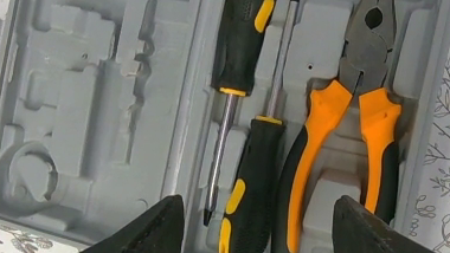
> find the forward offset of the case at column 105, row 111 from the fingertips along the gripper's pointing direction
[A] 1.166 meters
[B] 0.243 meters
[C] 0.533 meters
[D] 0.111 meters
[D]
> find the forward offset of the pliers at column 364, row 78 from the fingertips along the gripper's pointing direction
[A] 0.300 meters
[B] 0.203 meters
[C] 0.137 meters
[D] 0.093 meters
[D]
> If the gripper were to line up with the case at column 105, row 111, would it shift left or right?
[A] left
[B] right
[A]
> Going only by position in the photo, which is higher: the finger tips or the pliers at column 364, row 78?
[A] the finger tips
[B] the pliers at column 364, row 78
[B]
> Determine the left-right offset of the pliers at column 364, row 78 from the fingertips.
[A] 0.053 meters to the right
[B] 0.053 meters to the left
[A]
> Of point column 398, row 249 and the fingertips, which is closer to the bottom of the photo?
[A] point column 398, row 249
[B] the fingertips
[A]
